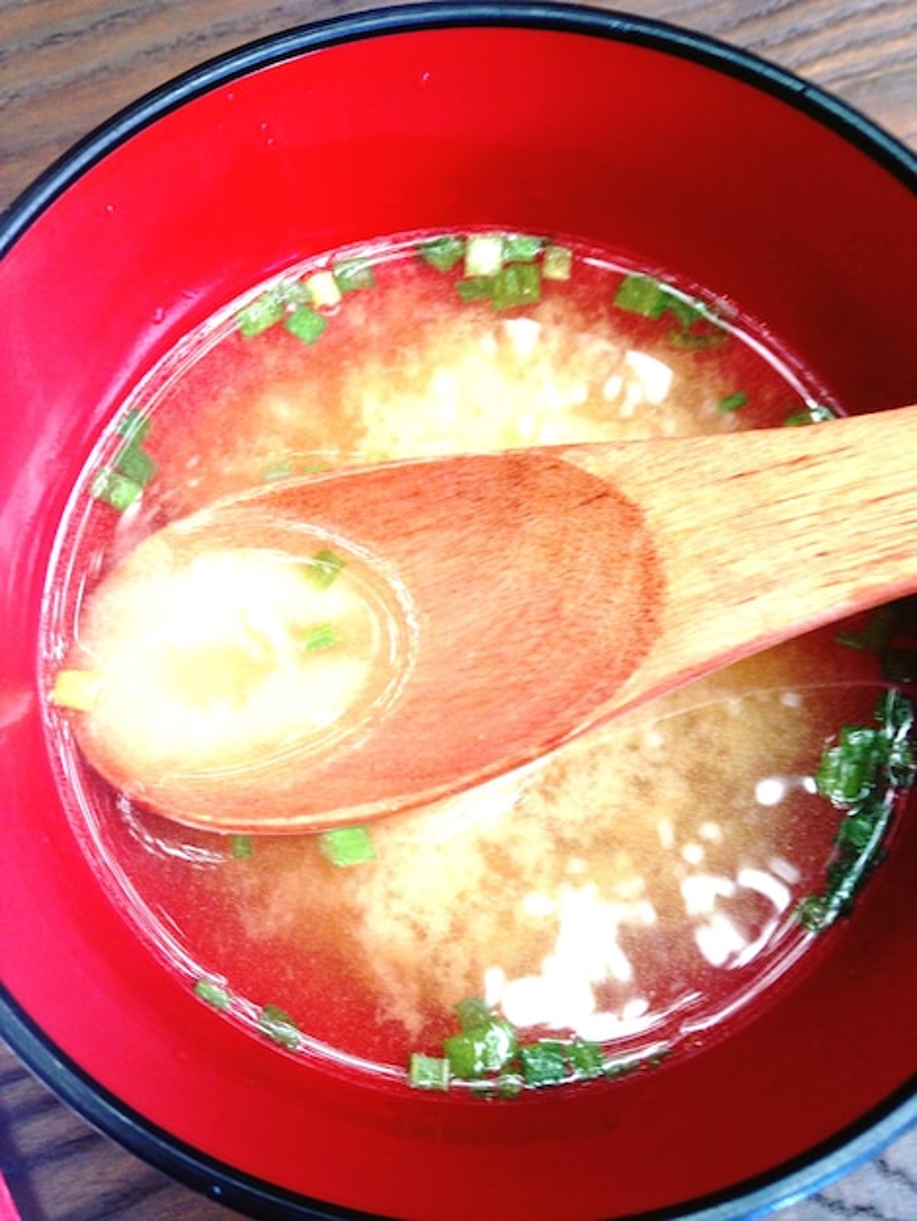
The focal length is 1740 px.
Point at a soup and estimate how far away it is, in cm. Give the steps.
Pixel: (514, 859)
Opposite edges: (244, 303), (654, 1063)
Span in pixels = sqrt((654 - 244)^2 + (1063 - 303)^2) = 864 px
Actual span ≈ 8.6 cm
Distance from the camera = focal length * actual span / span in pixels = 1740 * 8.6 / 864 = 17.3 cm
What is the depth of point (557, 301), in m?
0.19
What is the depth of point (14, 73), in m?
0.18
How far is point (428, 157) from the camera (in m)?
0.18
